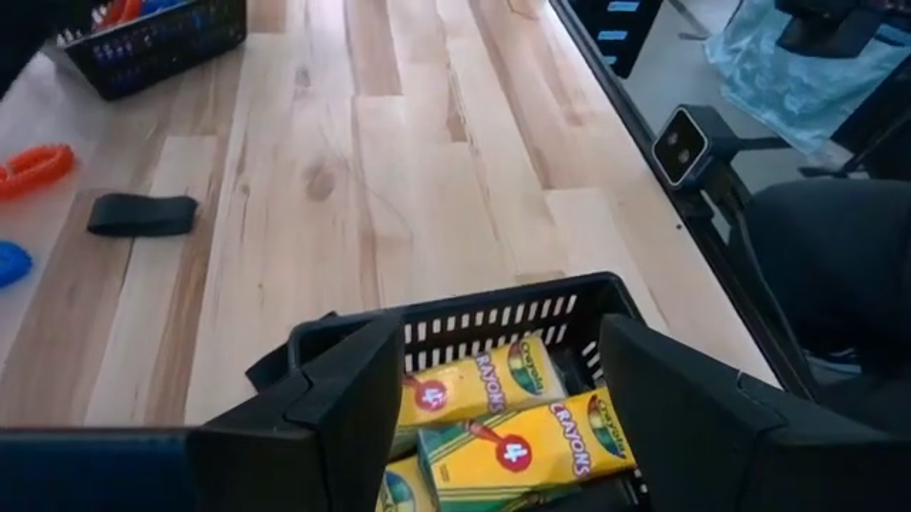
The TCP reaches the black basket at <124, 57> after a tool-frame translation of 25.4cm to the left, 8.0cm up and 26.4cm forward.
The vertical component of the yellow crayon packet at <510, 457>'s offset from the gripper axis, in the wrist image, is 8.4cm down.
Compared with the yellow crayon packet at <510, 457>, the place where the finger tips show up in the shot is higher.
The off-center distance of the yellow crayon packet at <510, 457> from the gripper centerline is 1.1cm to the right.
